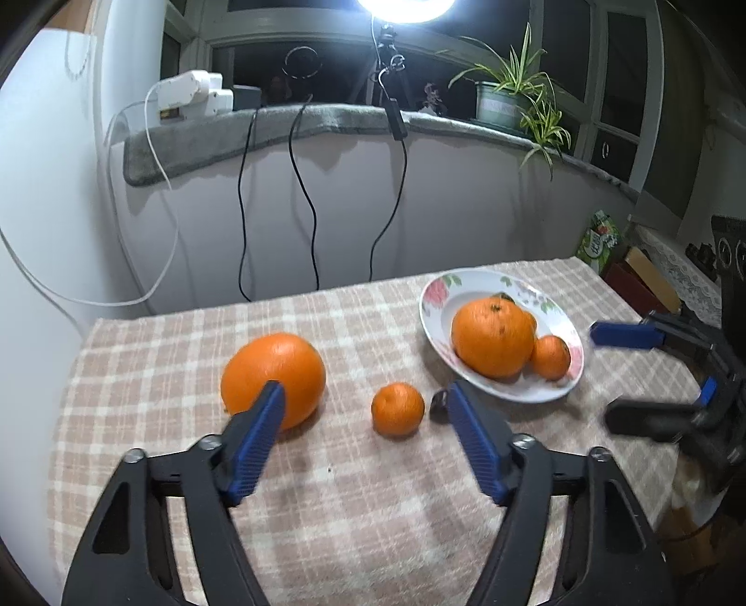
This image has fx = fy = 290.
- To grasp the small mandarin, what opening width is needed?
- 37 mm
- Based on this photo, what's the distance between the flowered white plate at (436, 322) and the potted plant at (501, 100)?
- 552 mm
- Okay, the potted plant versus the green packet: which one's closer to the camera?
- the potted plant
- Pick the farther one: the flowered white plate or the dark small fruit.
- the flowered white plate
